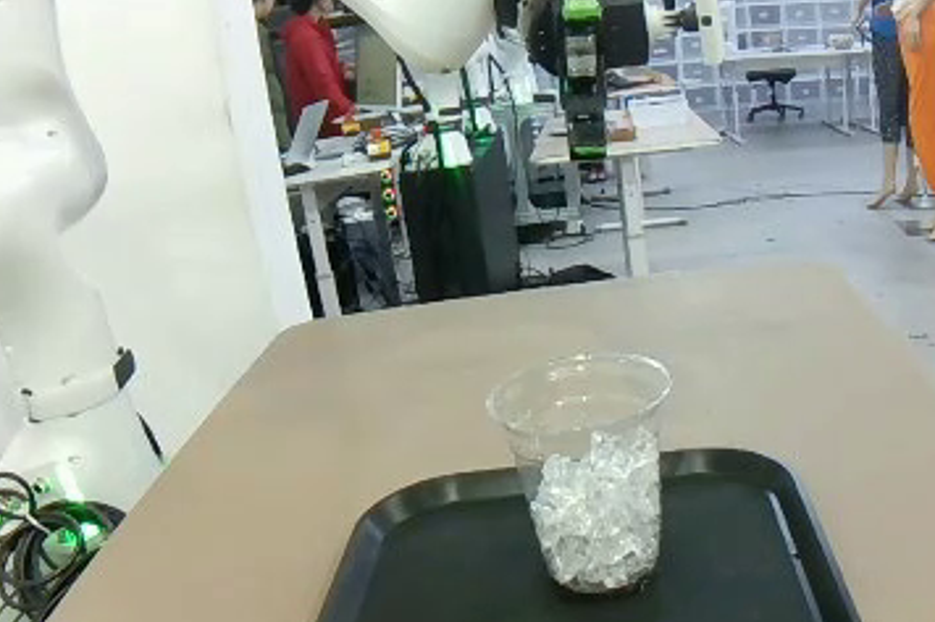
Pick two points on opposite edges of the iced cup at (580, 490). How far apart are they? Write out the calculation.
Physical size: about 11.7 cm
Edge pixels: (580, 355), (580, 591)
Apparent size = 591 - 355 = 236 px
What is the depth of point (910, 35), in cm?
395.4
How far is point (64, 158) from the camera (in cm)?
77.8
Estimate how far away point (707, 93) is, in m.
5.79
